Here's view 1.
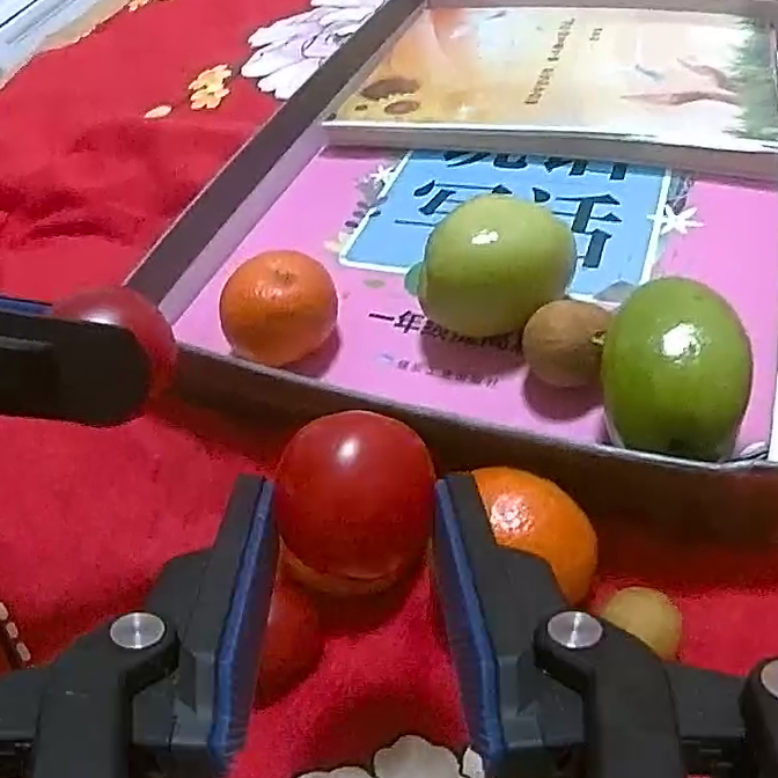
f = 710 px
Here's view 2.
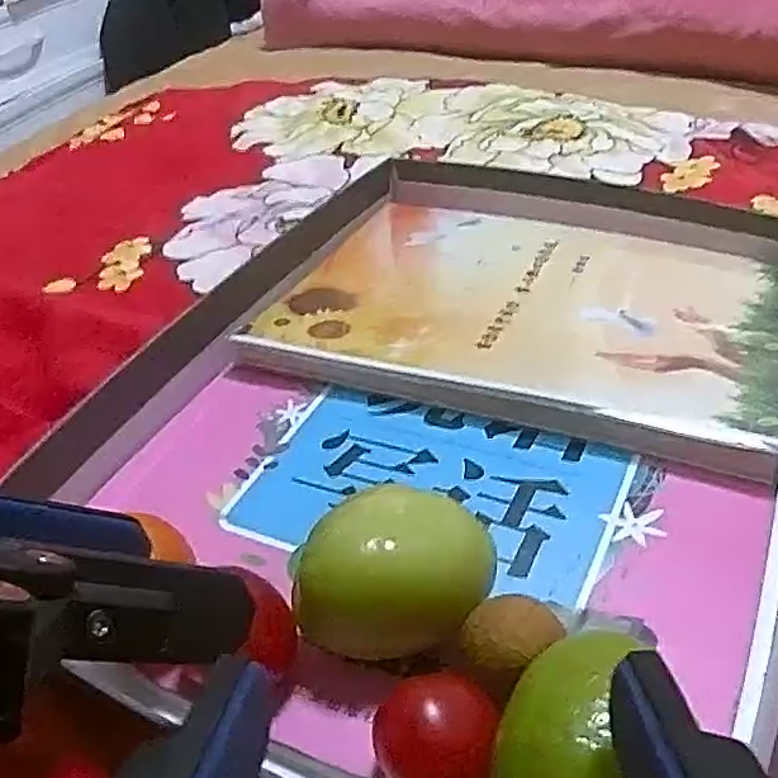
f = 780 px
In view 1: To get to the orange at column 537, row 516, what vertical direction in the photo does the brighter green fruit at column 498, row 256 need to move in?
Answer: down
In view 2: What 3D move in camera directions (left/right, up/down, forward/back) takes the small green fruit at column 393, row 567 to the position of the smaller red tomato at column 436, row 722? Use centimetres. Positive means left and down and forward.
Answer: [-1.0, 3.0, -2.0]
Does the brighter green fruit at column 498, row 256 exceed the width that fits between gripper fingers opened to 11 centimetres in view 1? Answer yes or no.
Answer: no
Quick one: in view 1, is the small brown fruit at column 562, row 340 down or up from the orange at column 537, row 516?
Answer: up
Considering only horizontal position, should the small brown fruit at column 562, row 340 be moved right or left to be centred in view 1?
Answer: left
